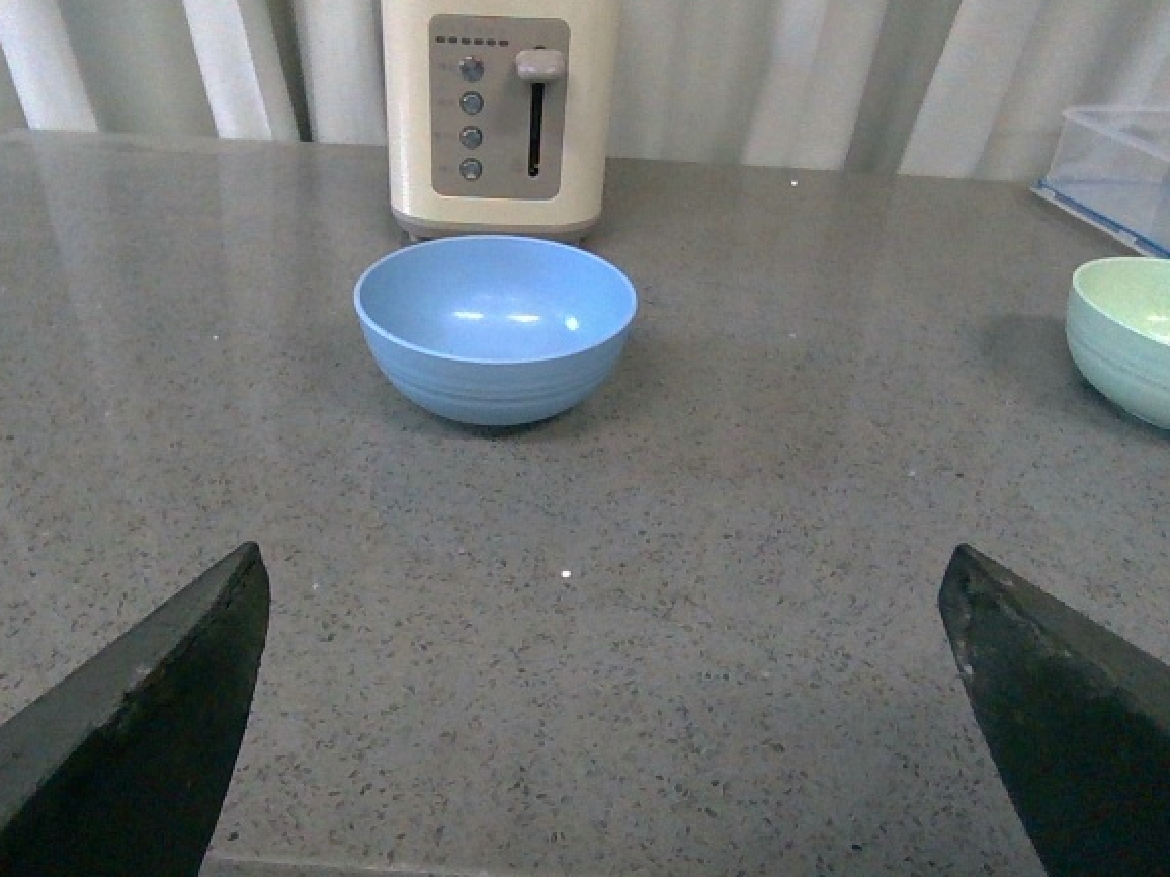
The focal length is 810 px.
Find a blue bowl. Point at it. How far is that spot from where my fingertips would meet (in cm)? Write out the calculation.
Where the fingertips would meet: pixel (592, 573), depth ≈ 10.2 cm
Blue bowl: pixel (496, 329), depth ≈ 45.3 cm
Ahead = object depth - fingertip depth = 45.3 - 10.2 = 35.1 cm
Right of the fingertips ≈ -2.2 cm
Down from the fingertips ≈ -6.2 cm
Straight-line distance = sqrt(ahead^2 + right^2 + down^2) = sqrt(35.1^2 + (-2.2)^2 + (-6.2)^2) = 35.7 cm
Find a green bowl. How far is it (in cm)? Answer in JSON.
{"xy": [1128, 335], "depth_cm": 38.7}
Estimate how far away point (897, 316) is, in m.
0.513
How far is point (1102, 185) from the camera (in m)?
0.667
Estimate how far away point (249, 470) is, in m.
0.359
